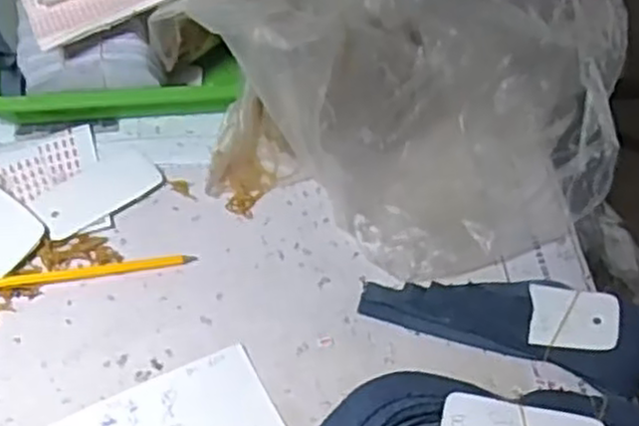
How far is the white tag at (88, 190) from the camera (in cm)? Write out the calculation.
Endpoints: (44, 224), (151, 161)
True size ~ 10.1 cm
Size in the image = sqrt((151 - 44)**2 + (224 - 161)**2) = 124 px
Focal length ~ 760 px
Depth = focal length * true size / size in the image = 760 * 10.1 / 124 = 61.9 cm
